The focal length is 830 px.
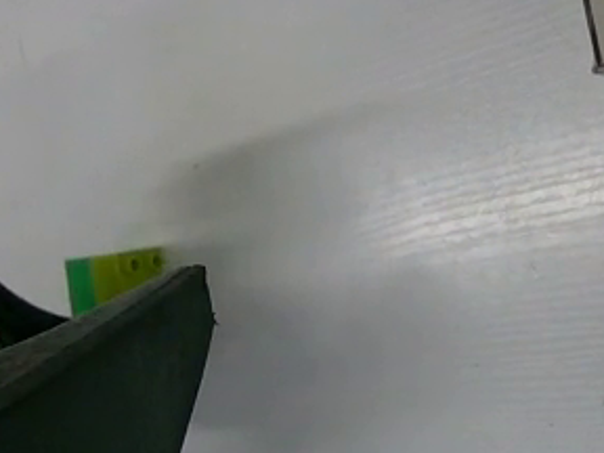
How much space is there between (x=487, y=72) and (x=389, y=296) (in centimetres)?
11.4

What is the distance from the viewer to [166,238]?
18.72 inches

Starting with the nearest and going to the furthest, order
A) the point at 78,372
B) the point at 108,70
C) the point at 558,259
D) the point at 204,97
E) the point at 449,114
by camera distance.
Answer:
1. the point at 78,372
2. the point at 558,259
3. the point at 449,114
4. the point at 204,97
5. the point at 108,70

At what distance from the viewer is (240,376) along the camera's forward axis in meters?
0.449

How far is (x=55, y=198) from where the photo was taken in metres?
0.532

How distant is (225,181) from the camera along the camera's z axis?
44.5 cm

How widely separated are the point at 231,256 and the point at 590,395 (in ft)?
0.659

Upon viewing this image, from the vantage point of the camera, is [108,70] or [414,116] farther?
[108,70]

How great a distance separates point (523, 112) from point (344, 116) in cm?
9.2

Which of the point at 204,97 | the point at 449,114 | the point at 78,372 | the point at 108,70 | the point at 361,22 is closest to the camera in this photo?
the point at 78,372

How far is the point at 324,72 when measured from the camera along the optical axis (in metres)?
0.399

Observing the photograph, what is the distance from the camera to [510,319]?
34.7 centimetres

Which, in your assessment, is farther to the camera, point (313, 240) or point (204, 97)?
point (204, 97)

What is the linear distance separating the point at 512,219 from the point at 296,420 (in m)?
0.159

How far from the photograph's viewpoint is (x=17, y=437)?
9.6cm

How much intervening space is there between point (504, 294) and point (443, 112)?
0.085m

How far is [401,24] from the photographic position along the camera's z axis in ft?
1.213

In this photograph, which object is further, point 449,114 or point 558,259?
point 449,114

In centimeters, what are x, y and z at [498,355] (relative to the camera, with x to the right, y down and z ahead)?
(8.5, 5.6, 35.3)

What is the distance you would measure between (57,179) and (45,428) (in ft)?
1.464

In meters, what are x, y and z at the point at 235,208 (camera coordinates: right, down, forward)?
(-0.033, -0.010, 0.442)

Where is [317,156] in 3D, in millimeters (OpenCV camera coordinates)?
(8, -34, 406)

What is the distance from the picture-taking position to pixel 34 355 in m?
0.110
